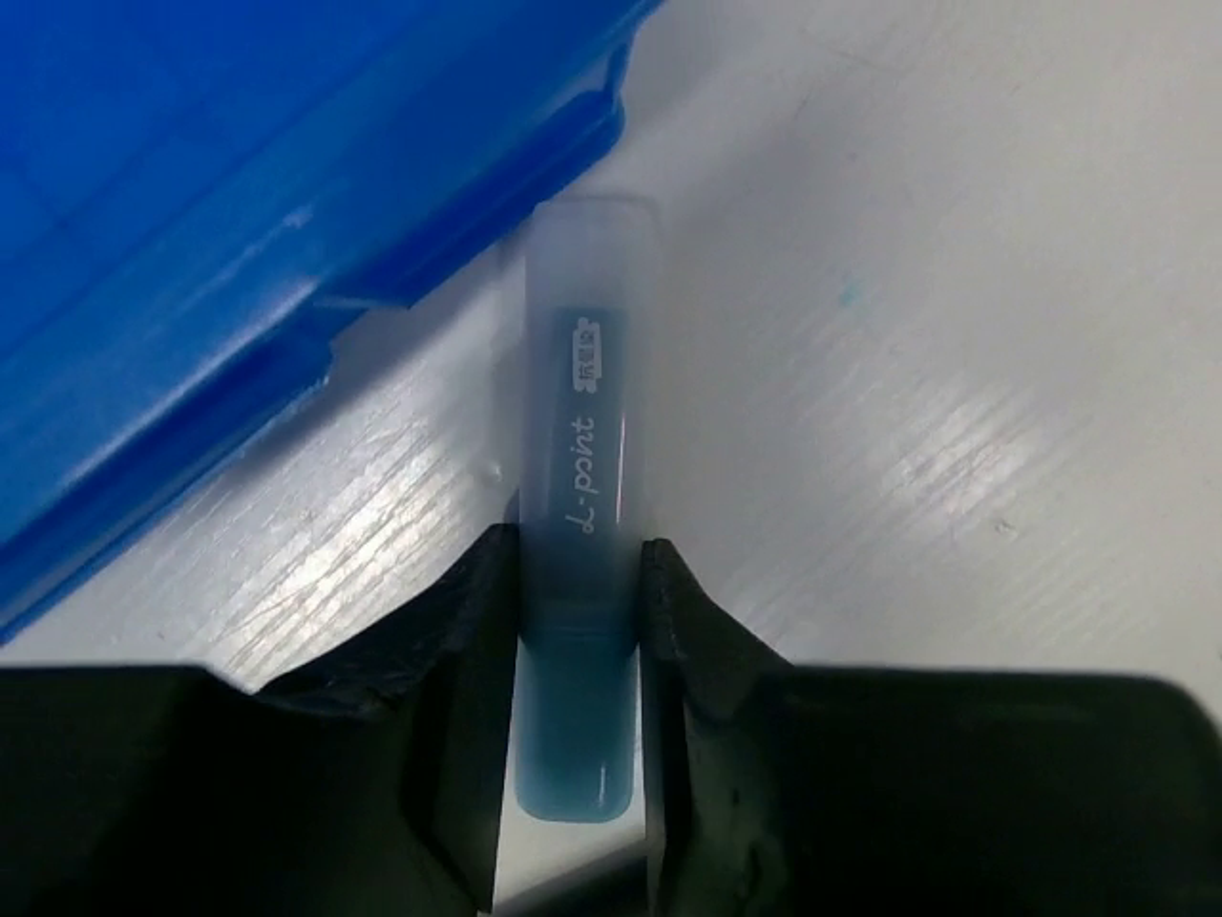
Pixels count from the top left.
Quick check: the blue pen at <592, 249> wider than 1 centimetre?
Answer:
Yes
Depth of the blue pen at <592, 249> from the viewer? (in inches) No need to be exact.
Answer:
It's 5 inches away.
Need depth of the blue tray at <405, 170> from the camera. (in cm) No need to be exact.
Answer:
Close to 6 centimetres.
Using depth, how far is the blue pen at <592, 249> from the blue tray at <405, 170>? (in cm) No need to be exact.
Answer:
Close to 7 centimetres.
